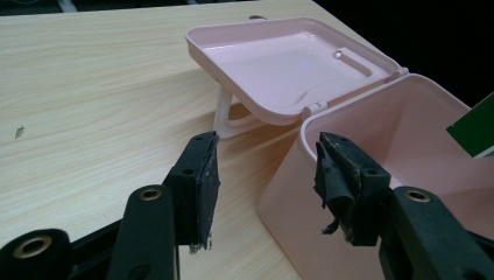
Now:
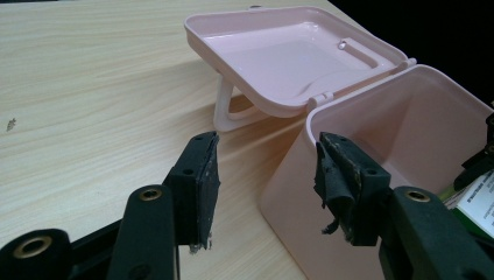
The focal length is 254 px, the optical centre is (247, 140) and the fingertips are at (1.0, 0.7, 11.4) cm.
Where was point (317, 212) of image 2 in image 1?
[315, 215]
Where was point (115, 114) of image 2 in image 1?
[119, 122]
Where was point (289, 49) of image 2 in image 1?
[286, 59]
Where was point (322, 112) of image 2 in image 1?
[316, 120]
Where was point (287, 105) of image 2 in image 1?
[282, 114]
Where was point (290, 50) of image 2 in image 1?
[287, 60]
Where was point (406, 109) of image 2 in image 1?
[399, 117]
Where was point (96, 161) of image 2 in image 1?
[100, 167]
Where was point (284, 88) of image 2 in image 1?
[281, 96]
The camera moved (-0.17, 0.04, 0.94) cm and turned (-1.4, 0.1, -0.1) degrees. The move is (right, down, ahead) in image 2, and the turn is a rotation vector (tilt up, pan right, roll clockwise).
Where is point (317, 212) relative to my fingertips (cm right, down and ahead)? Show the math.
Match in image 1: (315, 215)
Lens distortion: small
With the camera's turn undone = (315, 215) rotated by (1.4, -0.1, 0.1) degrees = (314, 208)
Shift in y = 208 - 212 = -4 px, too small to triangulate
Estimated depth: about 18.3 cm
Right of the camera = (x - centre x) * depth / focal length = (317 - 247) * 18.3 / 254 = 5.0 cm
Down from the camera = (y - centre y) * depth / focal length = (212 - 140) * 18.3 / 254 = 5.2 cm
Offset = (right, down, depth) - fingertips = (5.0, 5.2, 18.3) - (1.0, 0.7, 11.4) = (4.0, 4.5, 6.9) cm
Between the fingers? no
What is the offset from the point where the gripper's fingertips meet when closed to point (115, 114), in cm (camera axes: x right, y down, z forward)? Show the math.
Match in image 1: (119, 122)
Lens distortion: small
With the camera's turn undone = (119, 122) rotated by (1.4, -0.1, 0.1) degrees = (118, 116)
Shift in x = 118 - 115 = 3 px, too small to triangulate
Estimated depth: about 28.3 cm
Right of the camera = (x - centre x) * depth / focal length = (115 - 247) * 28.3 / 254 = -14.7 cm
Down from the camera = (y - centre y) * depth / focal length = (114 - 140) * 28.3 / 254 = -2.9 cm
Offset = (right, down, depth) - fingertips = (-14.7, -2.9, 28.3) - (1.0, 0.7, 11.4) = (-15.7, -3.6, 16.9) cm
Between the fingers? no
